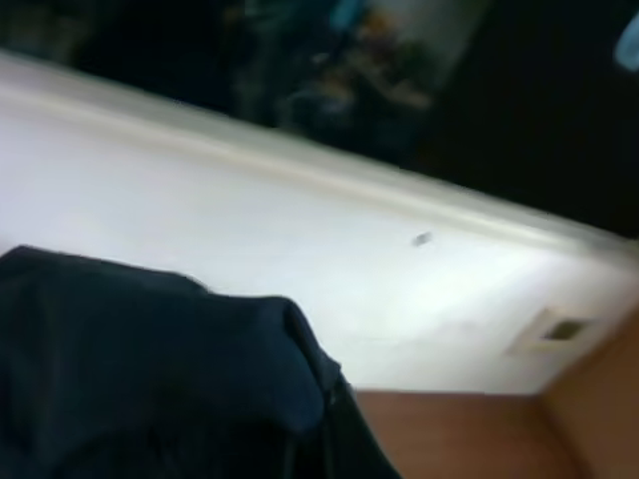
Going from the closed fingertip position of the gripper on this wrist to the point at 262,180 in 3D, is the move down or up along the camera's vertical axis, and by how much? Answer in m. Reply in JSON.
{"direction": "up", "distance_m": 0.097}

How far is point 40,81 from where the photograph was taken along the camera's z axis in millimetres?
374

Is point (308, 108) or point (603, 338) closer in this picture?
point (308, 108)

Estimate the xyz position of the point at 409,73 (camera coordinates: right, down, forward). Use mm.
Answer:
(101, -186, 486)

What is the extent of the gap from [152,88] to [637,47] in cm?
56.1

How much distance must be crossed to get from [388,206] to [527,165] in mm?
232

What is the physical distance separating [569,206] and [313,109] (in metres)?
0.453

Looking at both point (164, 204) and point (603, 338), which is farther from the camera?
point (603, 338)

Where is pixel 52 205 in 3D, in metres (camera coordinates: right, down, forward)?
(-0.262, -0.033, 0.418)

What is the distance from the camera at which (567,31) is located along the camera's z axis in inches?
19.17

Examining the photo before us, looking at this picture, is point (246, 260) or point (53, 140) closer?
point (53, 140)

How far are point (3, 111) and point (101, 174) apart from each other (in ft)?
0.299

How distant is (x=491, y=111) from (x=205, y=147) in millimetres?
351

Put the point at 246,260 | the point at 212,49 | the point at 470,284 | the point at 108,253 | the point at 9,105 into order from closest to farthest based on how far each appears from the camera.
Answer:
the point at 9,105 → the point at 212,49 → the point at 108,253 → the point at 246,260 → the point at 470,284

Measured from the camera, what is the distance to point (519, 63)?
50.4cm

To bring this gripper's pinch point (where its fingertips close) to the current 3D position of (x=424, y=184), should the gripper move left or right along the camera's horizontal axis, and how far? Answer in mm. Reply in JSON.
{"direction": "right", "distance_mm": 138}

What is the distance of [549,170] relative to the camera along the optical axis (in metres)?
0.620

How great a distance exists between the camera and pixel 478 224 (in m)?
0.581

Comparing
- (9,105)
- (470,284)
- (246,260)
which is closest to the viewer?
(9,105)

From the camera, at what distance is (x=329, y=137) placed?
0.510 m

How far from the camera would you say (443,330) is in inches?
28.16

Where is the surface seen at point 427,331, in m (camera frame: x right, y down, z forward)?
(0.177, 0.151, 0.707)

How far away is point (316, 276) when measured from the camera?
1.850ft

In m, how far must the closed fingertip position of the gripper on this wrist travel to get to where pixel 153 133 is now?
0.373

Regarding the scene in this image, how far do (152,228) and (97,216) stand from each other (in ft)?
0.177

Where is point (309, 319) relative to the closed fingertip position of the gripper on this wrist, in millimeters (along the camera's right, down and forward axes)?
(-12, 81, 521)

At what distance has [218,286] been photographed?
533 mm
